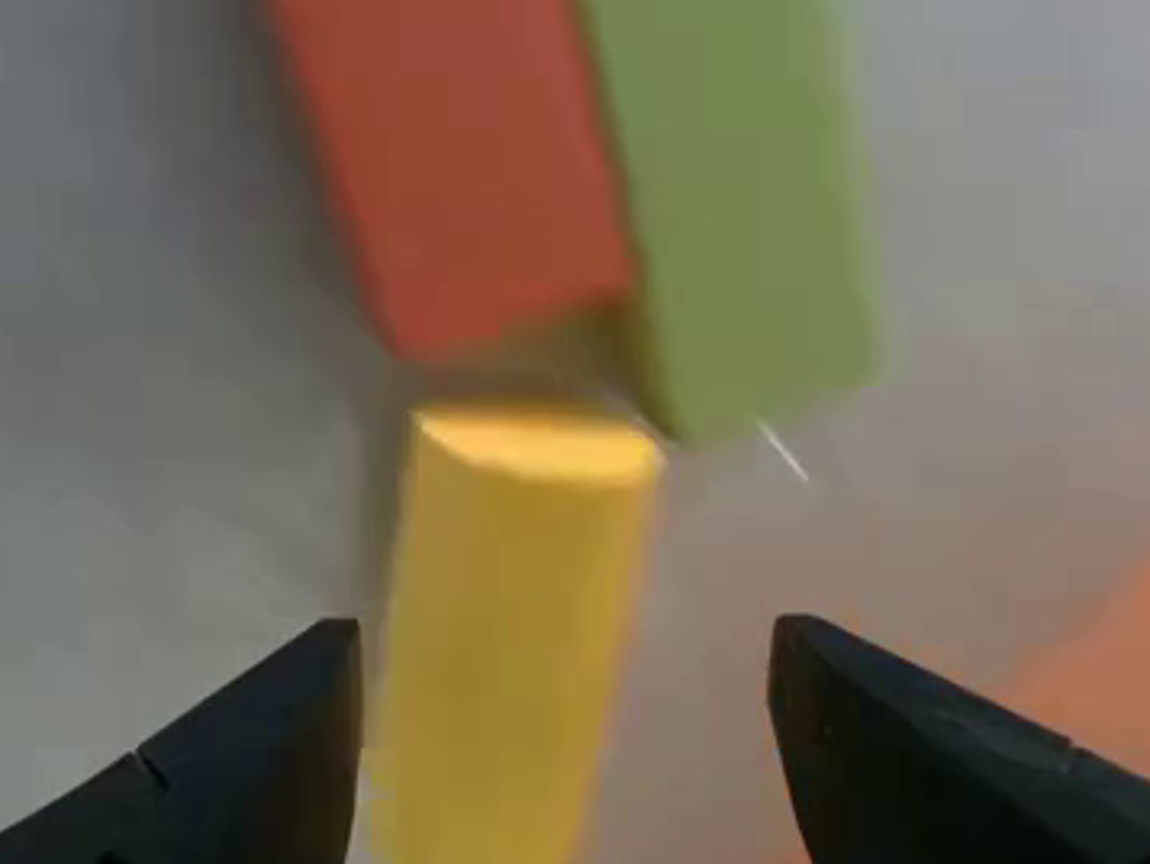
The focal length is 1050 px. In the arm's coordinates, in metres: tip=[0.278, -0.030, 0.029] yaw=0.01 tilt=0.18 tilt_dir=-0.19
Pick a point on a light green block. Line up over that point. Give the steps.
Light green block: at (710, 8)
Going straight down, the gripper lands at: (564, 612)
Gap right in the picture ≈ 0.018 m
Gap up in the picture ≈ 0.064 m
Picture right, in the arm's axes = (cos(yaw), sin(yaw)) = (cos(0.01), sin(0.01)) = (1.000, 0.010)
Picture up, in the arm's axes = (-sin(yaw), cos(yaw)) = (-0.010, 1.000)
Move = gap right * picture right + gap up * picture up = 0.018 * (1.000, 0.010) + 0.064 * (-0.010, 1.000) = (0.017, 0.064) m
New position = tip + move = (0.278, -0.030) + (0.017, 0.064) = (0.295, 0.034) m
Distance to move = sqrt(0.017^2 + 0.064^2) = 0.066 m
Lined up before moving (within 0.02 m)? 0.066 >= 0.02, so no
